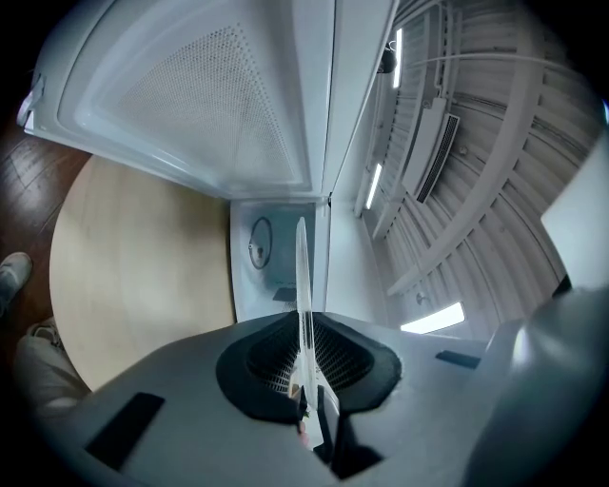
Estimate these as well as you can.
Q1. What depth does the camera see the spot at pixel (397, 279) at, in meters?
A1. 3.01 metres

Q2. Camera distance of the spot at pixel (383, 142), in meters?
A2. 3.00 metres

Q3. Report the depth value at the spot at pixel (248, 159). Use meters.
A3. 0.16 metres

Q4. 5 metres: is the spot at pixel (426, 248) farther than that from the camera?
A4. No

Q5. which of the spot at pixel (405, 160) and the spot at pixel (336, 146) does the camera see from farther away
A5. The spot at pixel (405, 160)

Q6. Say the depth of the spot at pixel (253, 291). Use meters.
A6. 0.41 metres

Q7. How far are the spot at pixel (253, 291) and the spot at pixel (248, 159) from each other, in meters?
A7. 0.37 metres

